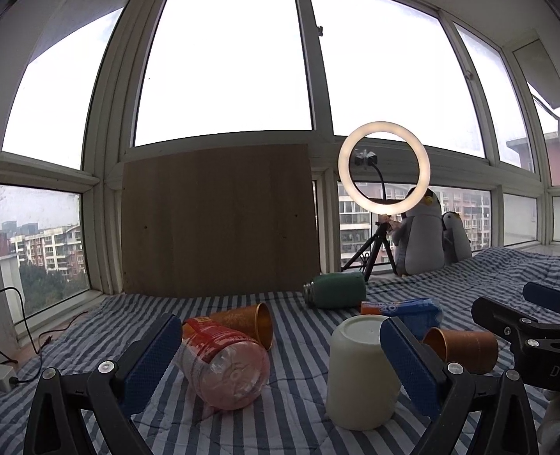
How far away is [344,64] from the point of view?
733mm

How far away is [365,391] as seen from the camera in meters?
0.149

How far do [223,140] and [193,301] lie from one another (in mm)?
450

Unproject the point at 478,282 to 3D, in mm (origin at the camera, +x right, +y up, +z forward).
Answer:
(538, -137, 473)

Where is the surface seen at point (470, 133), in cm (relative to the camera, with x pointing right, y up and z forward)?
(89.8, 47.2, 81.2)

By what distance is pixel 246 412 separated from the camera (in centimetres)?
18.6

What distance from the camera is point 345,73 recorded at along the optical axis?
73.5 cm

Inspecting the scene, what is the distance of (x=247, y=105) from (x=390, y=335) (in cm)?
74.7

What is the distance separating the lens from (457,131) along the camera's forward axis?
2.630 feet

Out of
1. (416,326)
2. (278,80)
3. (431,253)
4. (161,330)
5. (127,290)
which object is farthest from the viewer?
(278,80)

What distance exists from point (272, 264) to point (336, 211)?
25.6 centimetres

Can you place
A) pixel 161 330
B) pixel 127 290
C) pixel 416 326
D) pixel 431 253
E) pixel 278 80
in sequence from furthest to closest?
pixel 278 80, pixel 431 253, pixel 127 290, pixel 416 326, pixel 161 330

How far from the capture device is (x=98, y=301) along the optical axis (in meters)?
0.527

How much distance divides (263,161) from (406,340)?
0.603 meters

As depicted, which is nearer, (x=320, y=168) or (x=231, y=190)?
(x=231, y=190)

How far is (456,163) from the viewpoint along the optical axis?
0.737m

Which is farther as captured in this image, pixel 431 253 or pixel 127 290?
pixel 431 253

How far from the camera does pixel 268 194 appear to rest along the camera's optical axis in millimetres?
625

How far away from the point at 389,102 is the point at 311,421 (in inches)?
38.12

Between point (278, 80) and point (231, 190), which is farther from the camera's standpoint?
point (278, 80)

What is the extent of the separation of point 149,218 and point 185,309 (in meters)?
0.278

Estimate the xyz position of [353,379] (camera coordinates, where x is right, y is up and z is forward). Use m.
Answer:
(0.058, -0.118, 0.155)

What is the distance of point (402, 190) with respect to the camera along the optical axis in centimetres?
61.0
